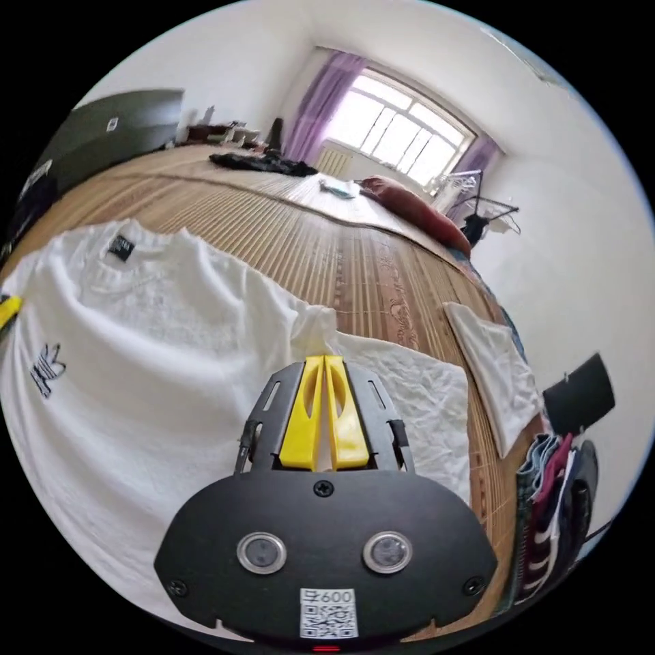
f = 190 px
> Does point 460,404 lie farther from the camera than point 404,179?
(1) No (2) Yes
1
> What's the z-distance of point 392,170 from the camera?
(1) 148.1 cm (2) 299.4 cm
2
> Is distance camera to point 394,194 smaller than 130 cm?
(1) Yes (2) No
1
